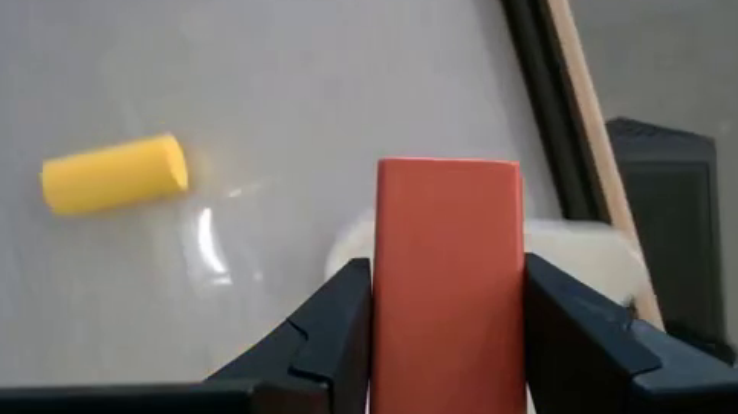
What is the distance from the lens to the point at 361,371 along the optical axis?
0.280 ft

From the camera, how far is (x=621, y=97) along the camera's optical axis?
3.725ft

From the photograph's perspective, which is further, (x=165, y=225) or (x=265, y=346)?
(x=165, y=225)

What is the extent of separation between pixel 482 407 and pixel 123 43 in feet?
0.918

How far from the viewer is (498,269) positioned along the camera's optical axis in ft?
0.298

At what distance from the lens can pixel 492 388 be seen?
0.086 meters

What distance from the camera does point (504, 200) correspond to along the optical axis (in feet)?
0.308

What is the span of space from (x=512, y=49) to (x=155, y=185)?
215 millimetres

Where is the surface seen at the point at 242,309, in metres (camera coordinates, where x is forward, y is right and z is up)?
(0.281, -0.069, -0.056)

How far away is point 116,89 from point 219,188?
78 millimetres

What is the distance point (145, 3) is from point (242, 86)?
70mm

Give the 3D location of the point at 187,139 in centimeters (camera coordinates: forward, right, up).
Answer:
(28.2, -10.0, 3.7)

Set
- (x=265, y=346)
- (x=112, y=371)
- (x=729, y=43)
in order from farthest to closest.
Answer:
(x=729, y=43), (x=112, y=371), (x=265, y=346)

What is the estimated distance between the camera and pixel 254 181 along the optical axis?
28.4 centimetres

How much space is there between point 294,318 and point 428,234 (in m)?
0.030

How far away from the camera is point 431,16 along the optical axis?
293 millimetres

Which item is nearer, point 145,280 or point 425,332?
point 425,332

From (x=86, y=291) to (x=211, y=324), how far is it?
6.8 centimetres

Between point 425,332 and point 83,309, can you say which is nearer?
point 425,332

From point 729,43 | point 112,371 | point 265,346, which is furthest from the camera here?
point 729,43

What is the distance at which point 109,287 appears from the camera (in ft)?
0.910

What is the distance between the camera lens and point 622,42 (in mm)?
1133

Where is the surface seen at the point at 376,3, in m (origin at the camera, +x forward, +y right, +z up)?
(0.291, 0.005, 0.120)
